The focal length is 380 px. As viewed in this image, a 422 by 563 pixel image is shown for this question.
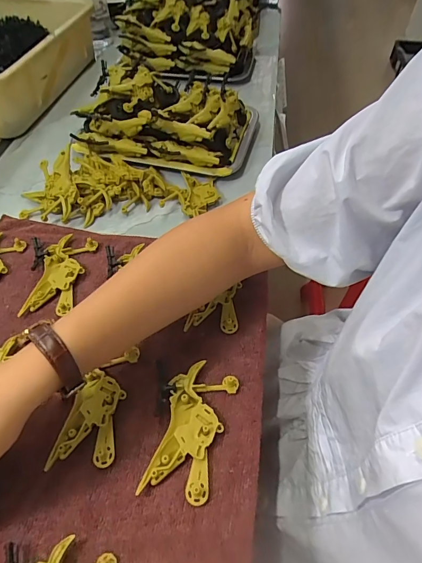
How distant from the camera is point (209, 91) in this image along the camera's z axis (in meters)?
0.53

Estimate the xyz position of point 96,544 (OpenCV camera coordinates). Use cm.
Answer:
(-7.7, 17.5, 26.3)

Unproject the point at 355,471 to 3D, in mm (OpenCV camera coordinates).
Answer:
(106, 139, 295)

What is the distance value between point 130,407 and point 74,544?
0.09 meters

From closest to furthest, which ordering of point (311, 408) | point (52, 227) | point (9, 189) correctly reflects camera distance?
point (311, 408)
point (52, 227)
point (9, 189)

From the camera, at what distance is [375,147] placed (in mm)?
238

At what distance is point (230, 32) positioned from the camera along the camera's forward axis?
626 millimetres

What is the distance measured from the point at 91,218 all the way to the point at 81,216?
0.01m

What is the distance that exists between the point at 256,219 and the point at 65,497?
0.25m

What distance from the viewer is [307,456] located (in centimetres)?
37.1

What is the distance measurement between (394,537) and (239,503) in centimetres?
9.8

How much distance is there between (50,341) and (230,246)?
6.11 inches

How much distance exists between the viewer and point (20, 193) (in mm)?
502

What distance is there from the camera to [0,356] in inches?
13.26

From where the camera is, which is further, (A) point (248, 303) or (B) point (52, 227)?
(B) point (52, 227)

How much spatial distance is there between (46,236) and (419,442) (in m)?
0.40

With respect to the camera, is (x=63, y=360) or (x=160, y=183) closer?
(x=63, y=360)

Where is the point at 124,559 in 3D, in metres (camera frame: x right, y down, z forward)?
(-0.058, 0.182, 0.260)

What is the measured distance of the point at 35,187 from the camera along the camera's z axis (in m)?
0.50

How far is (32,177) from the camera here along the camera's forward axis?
0.52 meters

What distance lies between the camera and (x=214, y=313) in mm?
372

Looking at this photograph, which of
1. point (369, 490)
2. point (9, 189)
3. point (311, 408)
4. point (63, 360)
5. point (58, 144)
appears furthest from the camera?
point (58, 144)

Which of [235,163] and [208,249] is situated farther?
[235,163]
